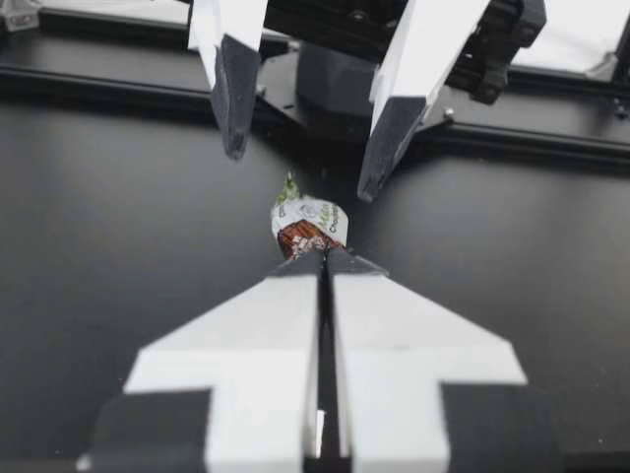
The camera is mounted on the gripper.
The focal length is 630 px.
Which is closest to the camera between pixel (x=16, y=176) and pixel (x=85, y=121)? Pixel (x=16, y=176).
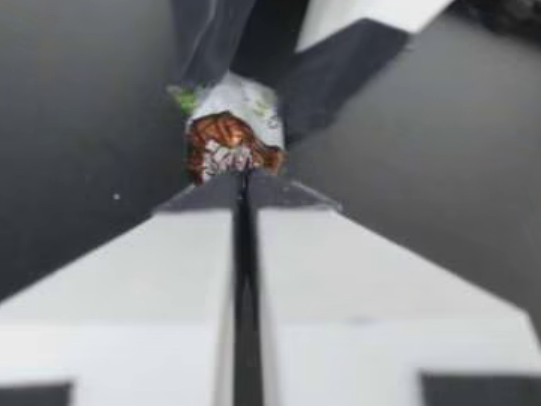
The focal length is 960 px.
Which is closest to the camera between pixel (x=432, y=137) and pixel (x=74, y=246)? Pixel (x=74, y=246).
